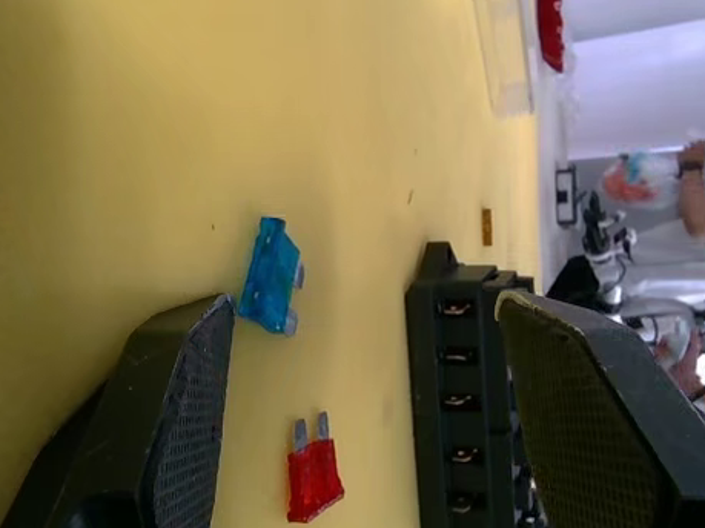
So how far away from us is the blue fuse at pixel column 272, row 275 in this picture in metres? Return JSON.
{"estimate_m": 0.112}
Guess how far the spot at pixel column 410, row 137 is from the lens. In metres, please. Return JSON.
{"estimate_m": 0.210}
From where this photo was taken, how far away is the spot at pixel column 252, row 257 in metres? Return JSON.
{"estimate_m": 0.112}
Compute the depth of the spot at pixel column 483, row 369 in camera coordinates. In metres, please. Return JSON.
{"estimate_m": 0.196}
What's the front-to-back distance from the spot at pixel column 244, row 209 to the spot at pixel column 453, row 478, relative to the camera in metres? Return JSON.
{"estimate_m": 0.095}
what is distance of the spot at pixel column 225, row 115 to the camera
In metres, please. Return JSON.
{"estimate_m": 0.105}
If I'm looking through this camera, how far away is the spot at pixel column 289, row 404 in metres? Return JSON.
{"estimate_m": 0.125}
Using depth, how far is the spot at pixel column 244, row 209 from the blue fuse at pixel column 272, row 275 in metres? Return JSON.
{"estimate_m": 0.013}
